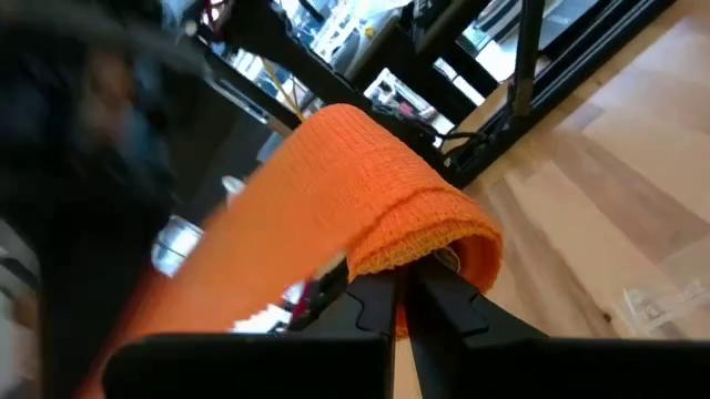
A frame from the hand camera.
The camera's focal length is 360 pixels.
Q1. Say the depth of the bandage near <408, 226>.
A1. approx. 0.090 meters

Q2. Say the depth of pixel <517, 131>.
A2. approx. 0.506 meters

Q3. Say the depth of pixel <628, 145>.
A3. approx. 0.353 meters

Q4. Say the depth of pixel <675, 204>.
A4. approx. 0.286 meters

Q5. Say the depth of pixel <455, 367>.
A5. approx. 0.059 meters

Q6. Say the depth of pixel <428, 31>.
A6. approx. 0.817 meters

